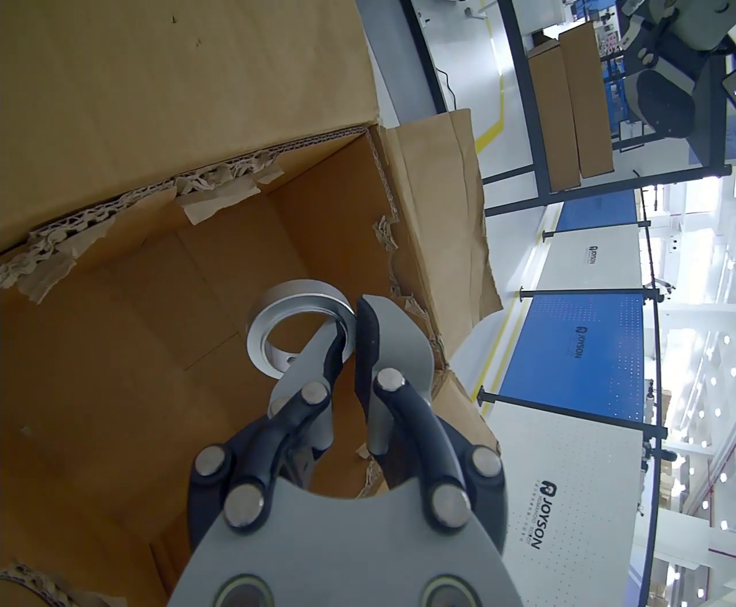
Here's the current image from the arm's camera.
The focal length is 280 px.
> When you look at this photo, can you tell me which of the two, the spot at [299, 459] or the spot at [393, 269], is positioned farther away from the camera that took it?
(a) the spot at [393, 269] (b) the spot at [299, 459]
a
> Can you tell me whether the spot at [391, 272] or the spot at [623, 354] is closer to the camera?
(a) the spot at [391, 272] (b) the spot at [623, 354]
a
> How far off is the spot at [490, 537] from whoever took this picture?
(a) 7.8 cm (b) 3.6 cm (c) 2.4 cm (d) 5.3 cm
d
> which one is more distant the spot at [375, 225] or the spot at [586, 457]
(a) the spot at [586, 457] (b) the spot at [375, 225]
a
> How far from the spot at [623, 354] is the spot at [391, 272]?
(a) 790.8 cm (b) 425.0 cm (c) 228.4 cm
c
